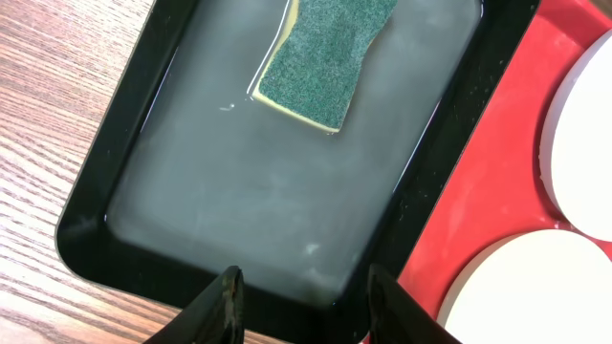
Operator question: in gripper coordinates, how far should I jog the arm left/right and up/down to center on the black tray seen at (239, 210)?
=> 4.4 cm to the left / 4.1 cm down
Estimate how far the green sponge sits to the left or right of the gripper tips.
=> 1.1 cm to the right
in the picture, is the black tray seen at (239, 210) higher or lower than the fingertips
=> Higher
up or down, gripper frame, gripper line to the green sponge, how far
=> 5.1 cm up
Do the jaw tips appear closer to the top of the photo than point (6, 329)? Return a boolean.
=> True
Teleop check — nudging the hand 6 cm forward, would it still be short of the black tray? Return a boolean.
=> True
